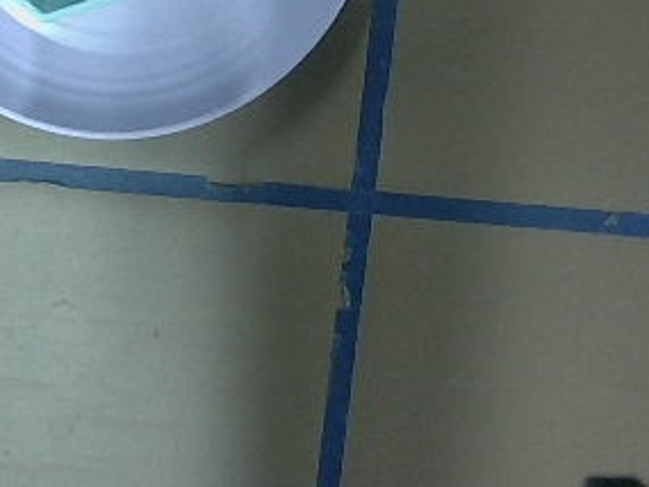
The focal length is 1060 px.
measured depth of the point at (x=112, y=187) = 43.1 cm
the point at (x=552, y=215) observed depth = 45.6 cm
range to the point at (x=274, y=365) = 45.8 cm
